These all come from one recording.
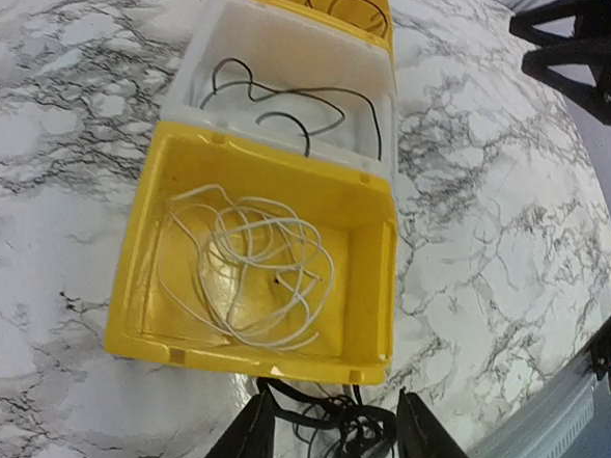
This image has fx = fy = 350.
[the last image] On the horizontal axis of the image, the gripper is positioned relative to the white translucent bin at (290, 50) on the right.
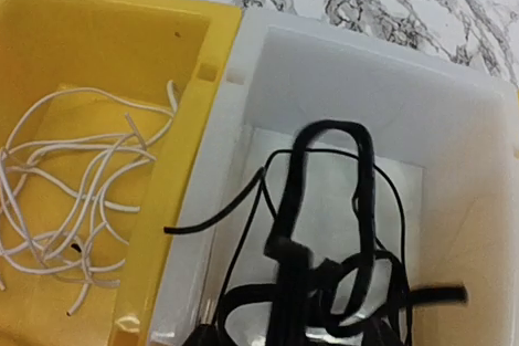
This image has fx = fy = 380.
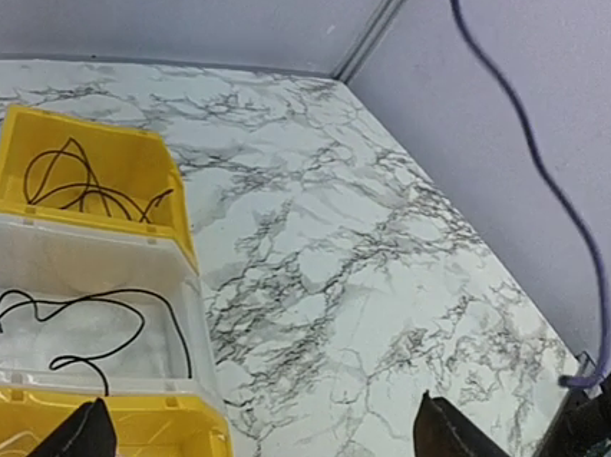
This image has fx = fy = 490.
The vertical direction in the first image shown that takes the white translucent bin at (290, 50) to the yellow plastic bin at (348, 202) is down.
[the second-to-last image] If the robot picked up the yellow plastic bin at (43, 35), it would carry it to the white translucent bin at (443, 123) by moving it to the right in the frame.
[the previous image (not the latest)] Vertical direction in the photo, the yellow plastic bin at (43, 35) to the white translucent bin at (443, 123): down.
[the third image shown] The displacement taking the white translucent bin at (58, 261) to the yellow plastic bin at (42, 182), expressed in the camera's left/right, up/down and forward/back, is 4.4 cm to the left, 5.5 cm up and 6.7 cm forward.
